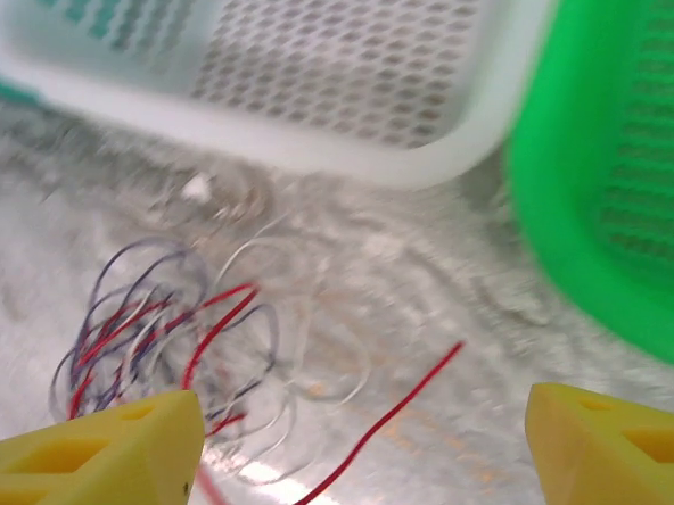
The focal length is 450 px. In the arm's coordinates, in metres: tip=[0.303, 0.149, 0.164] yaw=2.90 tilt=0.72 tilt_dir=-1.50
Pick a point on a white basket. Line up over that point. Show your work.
White basket: pixel (381, 74)
Spot straight below the gripper: (438, 369)
Error right in the picture ≈ -0.021 m
Error up in the picture ≈ 0.170 m
Picture right, in the arm's axes = (cos(yaw), sin(yaw)) = (cos(2.90), sin(2.90)) = (-0.971, 0.239)
Picture up, in the arm's axes = (-sin(yaw), cos(yaw)) = (-0.239, -0.971)
Move = error right * picture right + error up * picture up = -0.021 * (-0.971, 0.239) + 0.170 * (-0.239, -0.971) = (-0.020, -0.170) m
Goal = tip + move = (0.303, 0.149) + (-0.020, -0.170) = (0.283, -0.021) m
Length of the move = sqrt((-0.020)^2 + (-0.170)^2) = 0.171 m
Lined up before moving (within 0.02 m)? 0.171 >= 0.02, so no
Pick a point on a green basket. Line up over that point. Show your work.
Green basket: pixel (616, 159)
Spot straight below the gripper: (438, 369)
Error right in the picture ≈ 0.097 m
Error up in the picture ≈ 0.101 m
Picture right, in the arm's axes = (cos(yaw), sin(yaw)) = (cos(2.90), sin(2.90)) = (-0.971, 0.239)
Picture up, in the arm's axes = (-sin(yaw), cos(yaw)) = (-0.239, -0.971)
Move = error right * picture right + error up * picture up = 0.097 * (-0.971, 0.239) + 0.101 * (-0.239, -0.971) = (-0.118, -0.075) m
Goal = tip + move = (0.303, 0.149) + (-0.118, -0.075) = (0.185, 0.074) m
Length of the move = sqrt((-0.118)^2 + (-0.075)^2) = 0.140 m
Lined up before moving (within 0.02 m)? 0.140 >= 0.02, so no
